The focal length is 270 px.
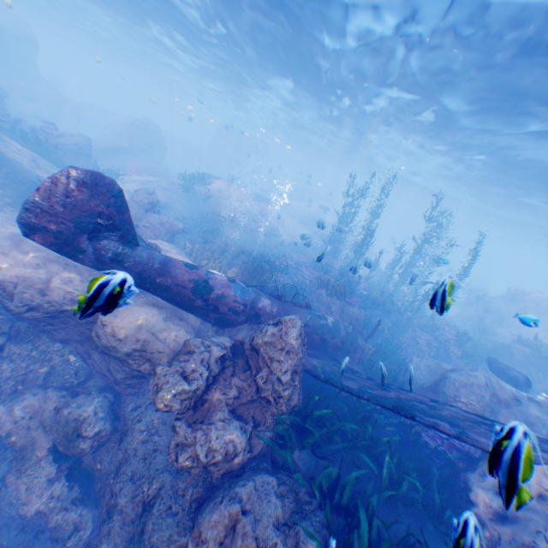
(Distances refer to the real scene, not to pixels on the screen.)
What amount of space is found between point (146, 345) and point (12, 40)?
40.4 m

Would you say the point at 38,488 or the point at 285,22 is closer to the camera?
the point at 38,488

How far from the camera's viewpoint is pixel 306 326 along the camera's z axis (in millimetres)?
8953

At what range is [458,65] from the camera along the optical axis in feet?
40.3

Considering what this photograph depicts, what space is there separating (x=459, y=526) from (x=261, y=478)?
3.66 metres

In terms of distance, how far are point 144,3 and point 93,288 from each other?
89.6ft

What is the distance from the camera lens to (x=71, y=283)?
7.02m

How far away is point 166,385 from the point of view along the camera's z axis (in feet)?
15.8

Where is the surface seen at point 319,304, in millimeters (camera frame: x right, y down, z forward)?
(2248, 1492, 13445)

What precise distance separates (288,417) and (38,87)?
41.0 metres

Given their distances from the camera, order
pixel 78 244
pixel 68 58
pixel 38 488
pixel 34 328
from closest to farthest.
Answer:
pixel 78 244
pixel 38 488
pixel 34 328
pixel 68 58

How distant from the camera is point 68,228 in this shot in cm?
552

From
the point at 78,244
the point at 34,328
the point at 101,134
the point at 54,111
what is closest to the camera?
the point at 78,244

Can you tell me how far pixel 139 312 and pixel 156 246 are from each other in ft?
11.2

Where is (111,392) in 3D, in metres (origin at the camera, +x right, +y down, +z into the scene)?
(-4.38, 3.20, 7.40)

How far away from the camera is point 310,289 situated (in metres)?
15.4

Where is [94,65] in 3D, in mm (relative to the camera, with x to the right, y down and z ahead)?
(-38095, -44277, 58188)

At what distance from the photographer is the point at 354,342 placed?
10.4 metres

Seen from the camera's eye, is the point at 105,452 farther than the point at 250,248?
No

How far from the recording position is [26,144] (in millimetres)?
16172

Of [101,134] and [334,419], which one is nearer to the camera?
[334,419]

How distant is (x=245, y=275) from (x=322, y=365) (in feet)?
14.6

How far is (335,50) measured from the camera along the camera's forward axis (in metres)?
15.3
